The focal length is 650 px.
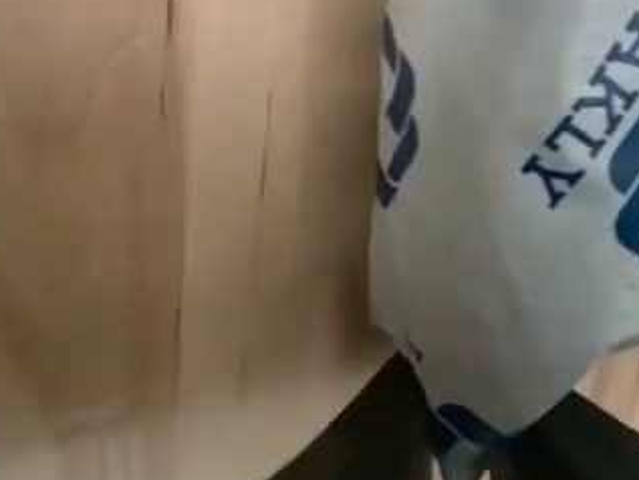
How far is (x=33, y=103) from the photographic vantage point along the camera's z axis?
8.2 centimetres

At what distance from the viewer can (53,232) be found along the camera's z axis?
0.286 feet

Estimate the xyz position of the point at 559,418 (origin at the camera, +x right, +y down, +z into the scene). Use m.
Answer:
(0.028, 0.021, 0.074)

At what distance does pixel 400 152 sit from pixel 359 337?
0.169 ft

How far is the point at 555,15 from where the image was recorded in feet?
0.198

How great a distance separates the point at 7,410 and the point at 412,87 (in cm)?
6.7

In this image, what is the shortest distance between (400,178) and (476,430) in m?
0.034

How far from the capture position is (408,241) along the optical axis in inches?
3.23

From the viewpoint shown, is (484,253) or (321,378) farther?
(321,378)

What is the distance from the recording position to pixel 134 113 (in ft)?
0.291

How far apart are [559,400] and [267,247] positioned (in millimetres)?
51

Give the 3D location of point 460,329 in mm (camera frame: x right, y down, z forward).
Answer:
(17, 11, 79)

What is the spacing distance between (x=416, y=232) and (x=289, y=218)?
0.030 metres

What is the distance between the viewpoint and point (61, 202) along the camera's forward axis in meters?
0.087

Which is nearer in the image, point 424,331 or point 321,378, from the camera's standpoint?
point 424,331

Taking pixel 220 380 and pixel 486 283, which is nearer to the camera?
pixel 486 283

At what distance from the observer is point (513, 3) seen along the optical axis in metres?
0.064

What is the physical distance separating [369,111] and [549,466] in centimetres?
6.2

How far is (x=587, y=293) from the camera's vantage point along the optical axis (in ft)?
0.226

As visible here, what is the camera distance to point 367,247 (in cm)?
11.6

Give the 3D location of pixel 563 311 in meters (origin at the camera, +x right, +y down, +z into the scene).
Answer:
(0.027, 0.008, 0.070)
